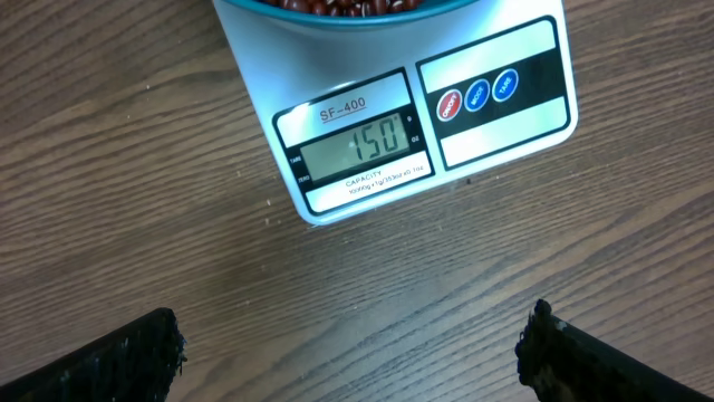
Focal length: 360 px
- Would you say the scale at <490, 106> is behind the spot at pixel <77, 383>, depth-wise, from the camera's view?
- Yep
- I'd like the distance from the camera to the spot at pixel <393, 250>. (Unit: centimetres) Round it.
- 21 centimetres
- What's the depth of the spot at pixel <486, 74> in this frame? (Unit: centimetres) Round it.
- 17 centimetres
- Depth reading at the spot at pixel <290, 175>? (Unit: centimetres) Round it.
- 18 centimetres
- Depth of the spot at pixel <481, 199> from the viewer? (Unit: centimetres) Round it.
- 21 centimetres
